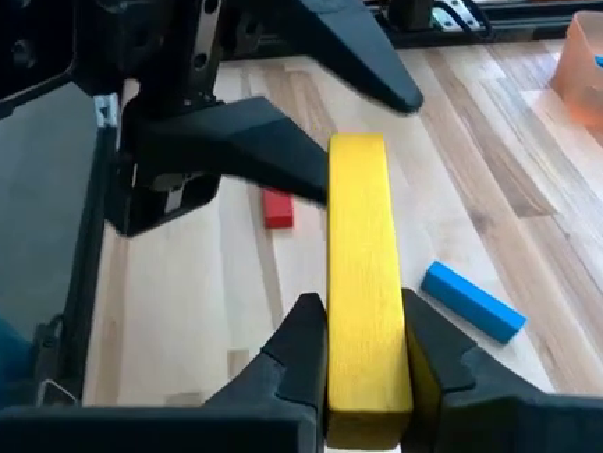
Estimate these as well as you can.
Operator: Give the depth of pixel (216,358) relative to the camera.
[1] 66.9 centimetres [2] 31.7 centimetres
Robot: [2]
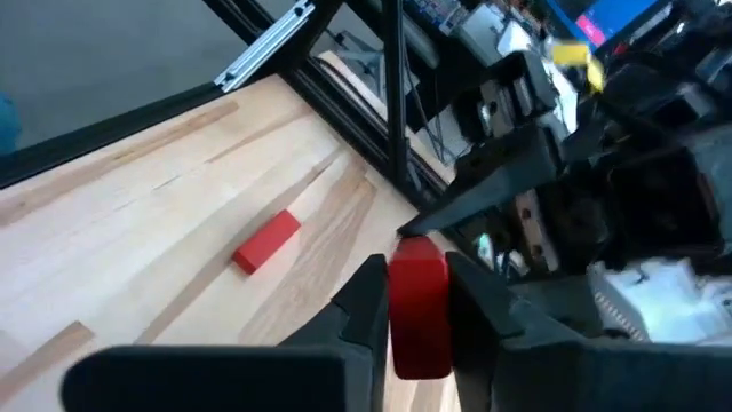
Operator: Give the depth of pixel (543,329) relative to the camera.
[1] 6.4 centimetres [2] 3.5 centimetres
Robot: [1]
